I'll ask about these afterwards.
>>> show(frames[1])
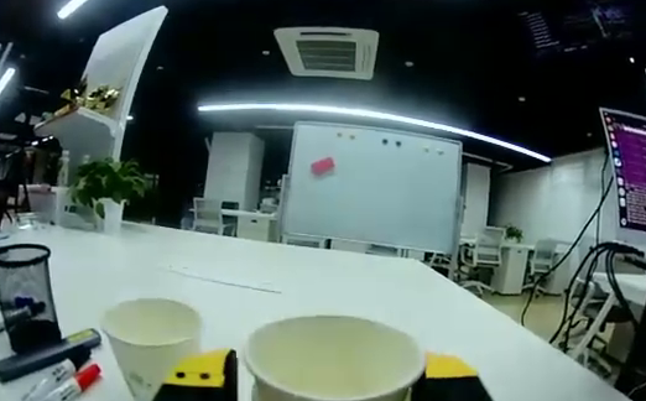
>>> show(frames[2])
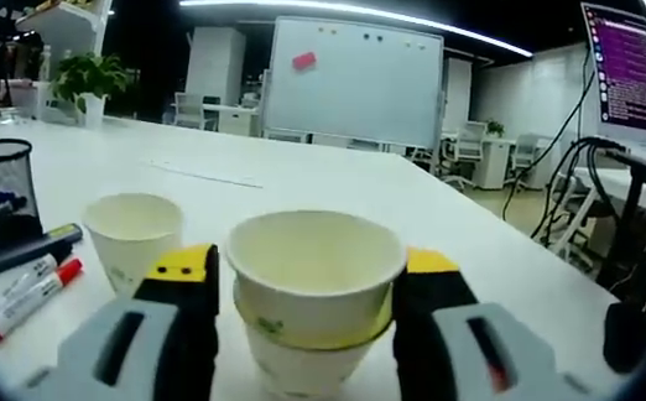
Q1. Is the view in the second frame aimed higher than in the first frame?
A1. no

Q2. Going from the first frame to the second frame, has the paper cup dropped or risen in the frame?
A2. risen

